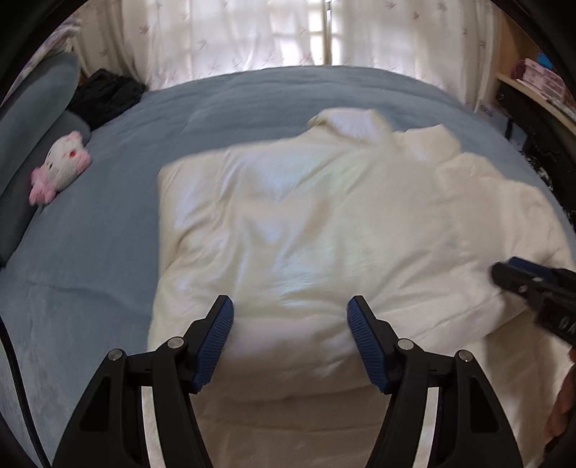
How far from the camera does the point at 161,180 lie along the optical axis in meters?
0.150

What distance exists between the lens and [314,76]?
534 millimetres

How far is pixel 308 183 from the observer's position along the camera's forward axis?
5.43 inches

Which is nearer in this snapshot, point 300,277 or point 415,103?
point 300,277

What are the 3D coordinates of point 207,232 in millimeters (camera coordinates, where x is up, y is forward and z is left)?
(7, 129, 50)

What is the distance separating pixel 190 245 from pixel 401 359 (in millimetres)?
124

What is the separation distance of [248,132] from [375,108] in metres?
0.250

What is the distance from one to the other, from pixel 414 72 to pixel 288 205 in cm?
110.9

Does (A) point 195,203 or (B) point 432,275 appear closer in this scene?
(B) point 432,275

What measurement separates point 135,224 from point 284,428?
10.02 inches

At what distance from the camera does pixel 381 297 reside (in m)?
0.103

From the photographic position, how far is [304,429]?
7.8 centimetres

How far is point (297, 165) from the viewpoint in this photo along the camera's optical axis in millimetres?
143

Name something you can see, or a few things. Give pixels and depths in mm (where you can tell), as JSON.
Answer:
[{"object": "plush cat toy", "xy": [59, 167]}, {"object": "dark garment", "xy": [107, 94]}, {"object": "blue-grey bed", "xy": [251, 97], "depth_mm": 407}, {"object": "white puffy jacket", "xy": [324, 223], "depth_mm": 124}]

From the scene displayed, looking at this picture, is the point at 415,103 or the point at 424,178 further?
the point at 415,103

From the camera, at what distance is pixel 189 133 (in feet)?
1.065

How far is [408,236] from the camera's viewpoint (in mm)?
116

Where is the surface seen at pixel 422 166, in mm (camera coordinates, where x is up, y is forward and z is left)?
(65, 155, -113)
